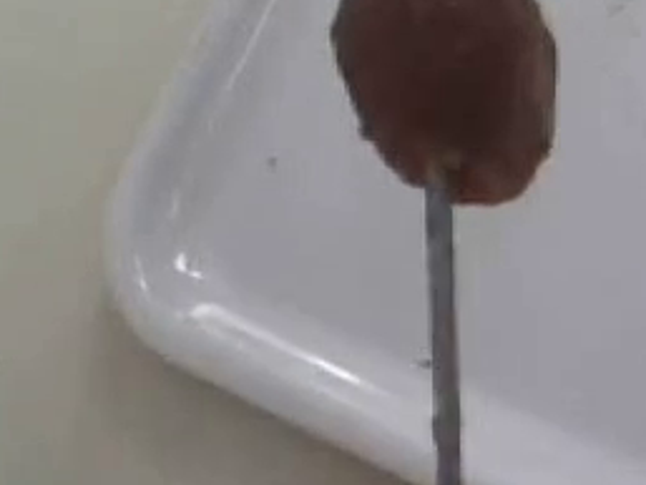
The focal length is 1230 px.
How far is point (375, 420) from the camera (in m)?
0.217
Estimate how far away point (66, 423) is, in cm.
24.6
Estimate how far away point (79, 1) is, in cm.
27.9
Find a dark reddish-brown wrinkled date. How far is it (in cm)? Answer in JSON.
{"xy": [443, 38], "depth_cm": 10.8}
